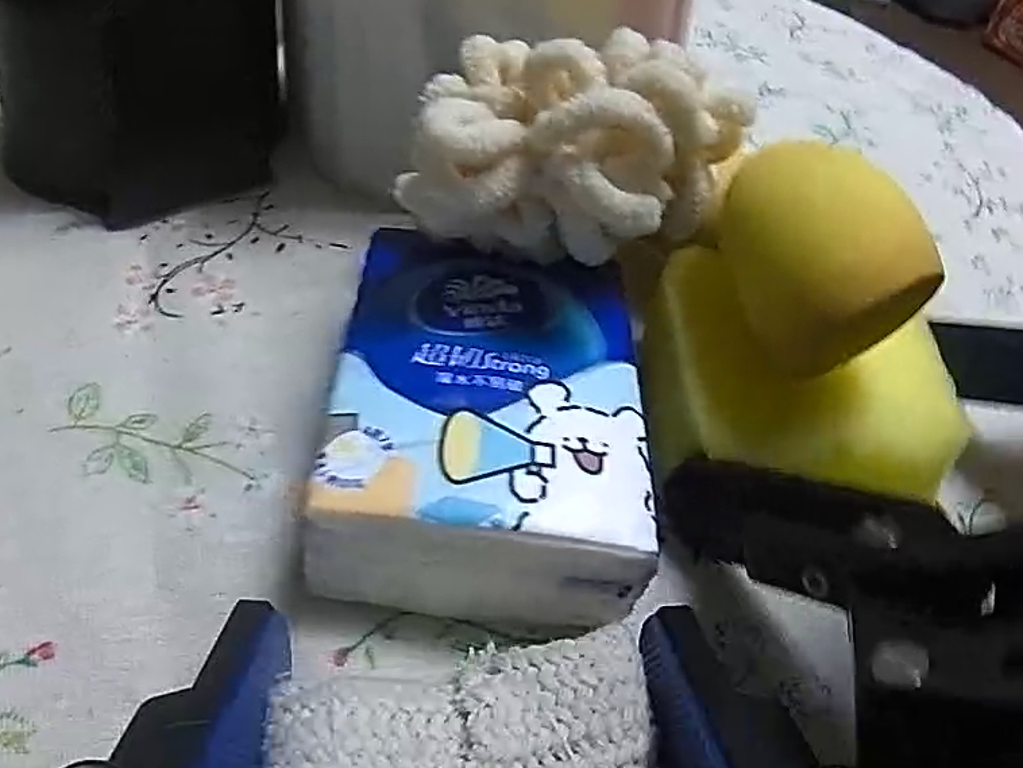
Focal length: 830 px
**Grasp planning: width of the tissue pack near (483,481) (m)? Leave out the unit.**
0.051

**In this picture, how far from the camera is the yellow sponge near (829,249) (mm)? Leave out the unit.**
124

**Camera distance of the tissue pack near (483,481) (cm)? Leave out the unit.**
12.1

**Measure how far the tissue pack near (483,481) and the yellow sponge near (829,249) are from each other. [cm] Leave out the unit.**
6.7

